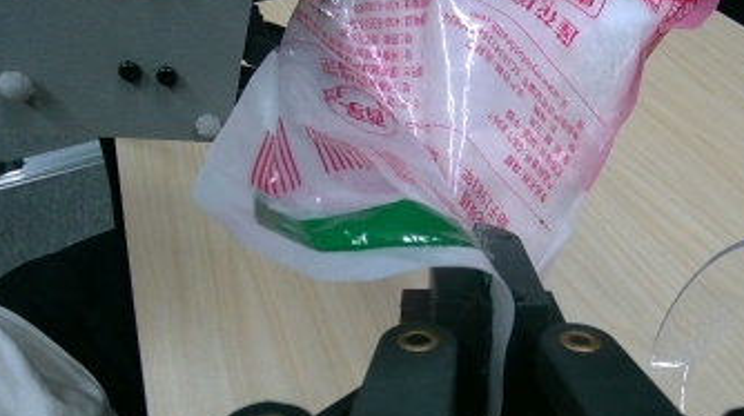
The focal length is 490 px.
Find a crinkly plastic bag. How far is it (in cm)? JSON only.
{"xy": [437, 101], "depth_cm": 14.1}
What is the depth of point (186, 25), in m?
0.10
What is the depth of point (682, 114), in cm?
40.6
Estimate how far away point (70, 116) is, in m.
0.10
